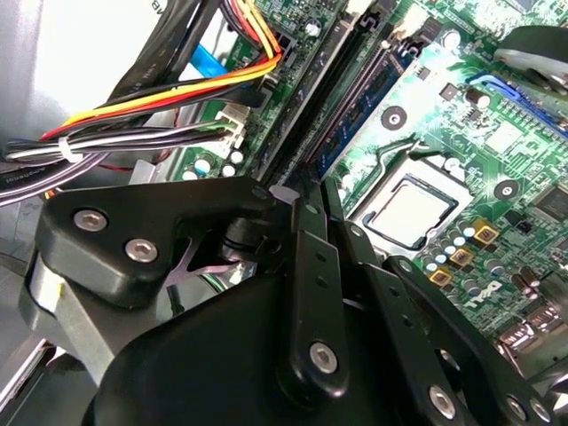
1. Camera distance of the motherboard at column 461, row 142?
Its depth is about 0.171 meters.
2. What distance is the point at column 380, row 138 from the camera at?
Around 0.172 meters.
3. Seen from the camera, which is farther off, the point at column 19, row 335 or the point at column 277, row 369?
That would be the point at column 19, row 335.
4. Is it the point at column 405, row 283 or the point at column 387, row 205 that's farther from the camera?
The point at column 387, row 205 is further.
5. I need to know: is the point at column 520, row 183 over 0.08 meters from the camera? Reply YES or NO.
YES
6. Estimate how far from the lens the point at column 244, row 102 is.
Depth: 0.131 meters.
7. Estimate the true distance between the motherboard at column 461, row 142 and the point at column 244, row 102.
I'd say 0.109 meters.
